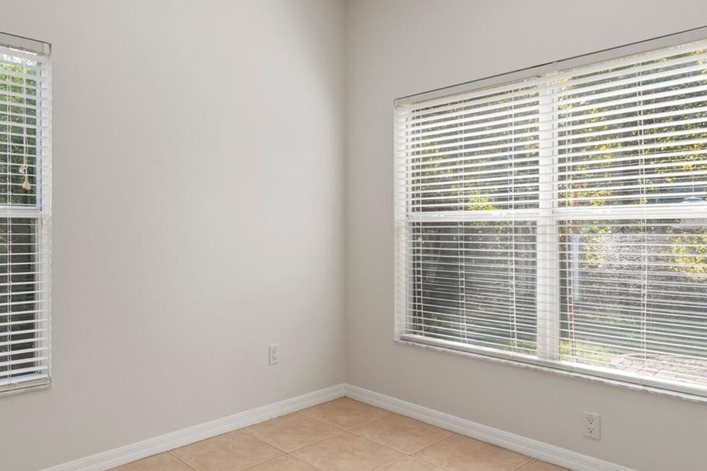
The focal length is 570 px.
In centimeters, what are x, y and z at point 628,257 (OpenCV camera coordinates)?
(127, 10, 274)

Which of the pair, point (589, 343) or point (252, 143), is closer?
point (589, 343)

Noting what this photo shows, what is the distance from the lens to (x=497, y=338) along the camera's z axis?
10.7ft

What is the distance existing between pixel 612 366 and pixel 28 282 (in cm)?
276

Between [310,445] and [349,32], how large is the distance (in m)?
2.73

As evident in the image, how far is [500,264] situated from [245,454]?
173 centimetres

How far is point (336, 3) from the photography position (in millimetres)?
3948

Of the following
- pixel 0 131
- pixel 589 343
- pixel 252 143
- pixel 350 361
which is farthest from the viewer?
pixel 350 361

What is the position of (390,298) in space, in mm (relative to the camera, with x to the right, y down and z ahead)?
(233, 412, 3761)

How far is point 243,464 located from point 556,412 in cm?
160

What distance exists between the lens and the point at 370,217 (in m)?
3.87

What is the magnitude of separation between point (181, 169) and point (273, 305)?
1.05 metres

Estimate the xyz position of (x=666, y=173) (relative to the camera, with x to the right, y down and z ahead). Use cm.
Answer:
(137, -28, 259)

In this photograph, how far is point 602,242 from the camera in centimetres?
283

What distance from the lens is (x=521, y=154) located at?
312 centimetres

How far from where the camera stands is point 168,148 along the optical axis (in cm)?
300

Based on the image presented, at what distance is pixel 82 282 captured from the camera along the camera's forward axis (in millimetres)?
2664

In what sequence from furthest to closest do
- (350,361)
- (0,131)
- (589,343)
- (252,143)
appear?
(350,361)
(252,143)
(589,343)
(0,131)

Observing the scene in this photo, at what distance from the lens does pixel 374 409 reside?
378 cm

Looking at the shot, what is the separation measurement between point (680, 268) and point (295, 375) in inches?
89.4

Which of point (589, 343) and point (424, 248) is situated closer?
point (589, 343)

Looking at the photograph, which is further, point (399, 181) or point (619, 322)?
point (399, 181)

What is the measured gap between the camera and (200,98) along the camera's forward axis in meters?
3.14
